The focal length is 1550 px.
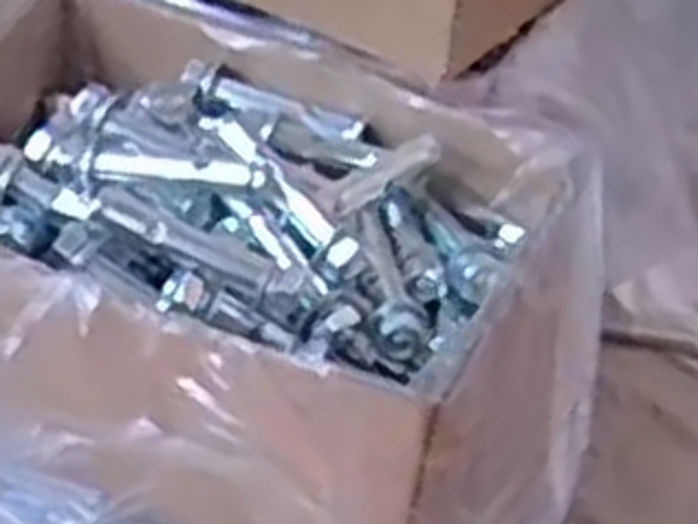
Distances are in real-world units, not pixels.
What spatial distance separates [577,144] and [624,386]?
0.154 m

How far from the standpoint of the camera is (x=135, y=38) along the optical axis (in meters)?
0.481

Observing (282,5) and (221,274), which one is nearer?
(221,274)

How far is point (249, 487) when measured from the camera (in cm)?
37.9

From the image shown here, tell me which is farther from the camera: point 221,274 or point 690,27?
point 690,27

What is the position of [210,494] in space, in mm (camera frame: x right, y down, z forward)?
(-34, 57, 382)

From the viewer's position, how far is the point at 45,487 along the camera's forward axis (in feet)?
1.203

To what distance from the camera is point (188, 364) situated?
1.206 feet

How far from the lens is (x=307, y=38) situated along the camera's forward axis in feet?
1.525

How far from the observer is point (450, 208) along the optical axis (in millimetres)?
469

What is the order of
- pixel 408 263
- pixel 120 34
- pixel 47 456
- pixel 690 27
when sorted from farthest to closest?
pixel 690 27 > pixel 120 34 > pixel 408 263 > pixel 47 456

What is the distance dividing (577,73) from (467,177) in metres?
0.052

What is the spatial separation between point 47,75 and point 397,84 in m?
0.112

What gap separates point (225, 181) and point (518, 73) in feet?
0.341

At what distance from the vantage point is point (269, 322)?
406 millimetres

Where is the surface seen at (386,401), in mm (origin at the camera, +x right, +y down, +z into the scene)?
(9, 32, 356)

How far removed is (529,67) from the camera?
1.537ft

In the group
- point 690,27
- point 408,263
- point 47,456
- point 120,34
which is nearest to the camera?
point 47,456

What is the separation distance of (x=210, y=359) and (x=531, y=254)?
9.7 centimetres

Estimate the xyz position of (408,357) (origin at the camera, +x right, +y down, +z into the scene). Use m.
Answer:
(0.016, 0.025, 0.405)

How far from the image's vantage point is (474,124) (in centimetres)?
45.4

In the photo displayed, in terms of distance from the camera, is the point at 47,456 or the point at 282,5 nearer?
the point at 47,456

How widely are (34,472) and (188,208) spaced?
0.090 m
